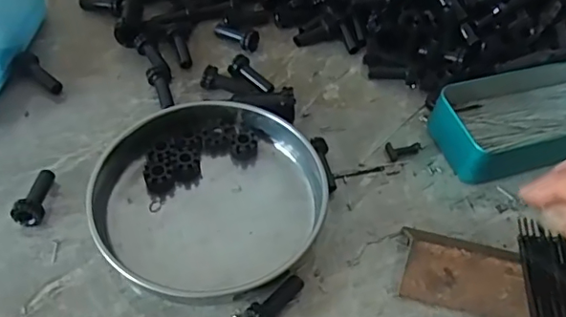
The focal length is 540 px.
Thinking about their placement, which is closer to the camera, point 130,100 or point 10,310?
point 10,310

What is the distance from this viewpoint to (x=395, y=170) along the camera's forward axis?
1.255 ft

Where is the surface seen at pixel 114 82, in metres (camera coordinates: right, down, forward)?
(-0.131, -0.059, 0.423)

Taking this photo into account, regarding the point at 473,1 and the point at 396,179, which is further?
the point at 473,1

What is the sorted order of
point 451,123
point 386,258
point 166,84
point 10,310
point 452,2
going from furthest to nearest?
1. point 452,2
2. point 166,84
3. point 451,123
4. point 386,258
5. point 10,310

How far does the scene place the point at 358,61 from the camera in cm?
45.3

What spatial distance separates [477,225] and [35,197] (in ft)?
0.929

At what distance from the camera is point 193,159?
1.188 ft

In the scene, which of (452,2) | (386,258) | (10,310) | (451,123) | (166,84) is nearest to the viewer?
(10,310)

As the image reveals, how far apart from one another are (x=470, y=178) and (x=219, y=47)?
0.227m

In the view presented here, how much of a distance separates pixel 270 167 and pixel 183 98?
94 millimetres

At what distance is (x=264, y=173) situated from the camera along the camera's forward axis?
37.1 cm

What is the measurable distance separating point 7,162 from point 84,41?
0.429 ft

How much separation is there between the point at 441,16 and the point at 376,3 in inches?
2.51

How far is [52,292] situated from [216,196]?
4.46 inches

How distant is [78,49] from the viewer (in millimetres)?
441

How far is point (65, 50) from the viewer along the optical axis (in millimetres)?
440

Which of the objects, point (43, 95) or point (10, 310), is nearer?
point (10, 310)

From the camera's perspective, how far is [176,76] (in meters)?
0.432

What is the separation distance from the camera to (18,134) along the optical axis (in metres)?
0.383

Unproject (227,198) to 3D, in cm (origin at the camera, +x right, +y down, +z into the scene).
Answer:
(-3.7, 2.6, 35.8)

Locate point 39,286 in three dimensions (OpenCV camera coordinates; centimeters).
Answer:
(-13.9, 7.3, 30.9)

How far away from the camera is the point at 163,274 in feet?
1.031
